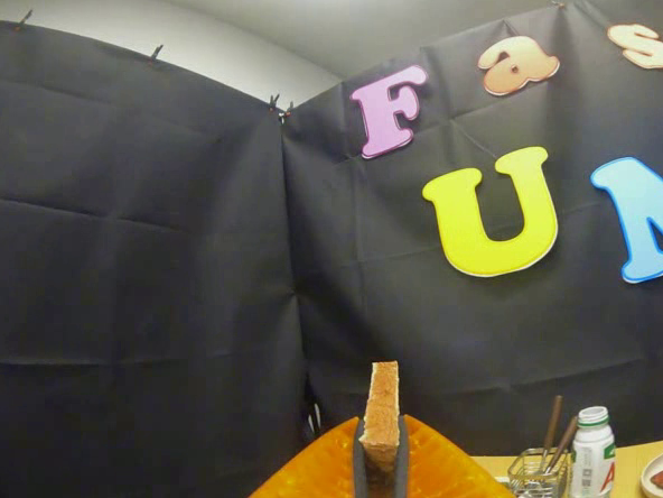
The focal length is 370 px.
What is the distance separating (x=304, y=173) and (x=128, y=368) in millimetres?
882

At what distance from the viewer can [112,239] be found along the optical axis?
758 mm

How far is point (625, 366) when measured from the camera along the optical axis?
1.704 feet

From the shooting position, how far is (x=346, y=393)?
930 millimetres

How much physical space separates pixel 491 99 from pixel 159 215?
96.0cm

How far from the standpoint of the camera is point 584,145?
0.685m

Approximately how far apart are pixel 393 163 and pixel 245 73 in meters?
1.314

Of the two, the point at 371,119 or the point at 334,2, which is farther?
the point at 334,2

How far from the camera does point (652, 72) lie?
561mm

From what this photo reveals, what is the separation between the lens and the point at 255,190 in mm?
1151

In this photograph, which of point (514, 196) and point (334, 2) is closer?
point (514, 196)

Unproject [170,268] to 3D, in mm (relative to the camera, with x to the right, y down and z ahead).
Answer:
(-400, 49, 850)

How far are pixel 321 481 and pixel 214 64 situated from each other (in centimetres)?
207.8

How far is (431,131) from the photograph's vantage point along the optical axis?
997 mm

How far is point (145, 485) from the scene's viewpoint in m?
0.565

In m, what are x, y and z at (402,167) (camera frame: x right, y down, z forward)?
(0.199, -0.271, 1.025)

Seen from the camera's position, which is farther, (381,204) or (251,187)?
(251,187)
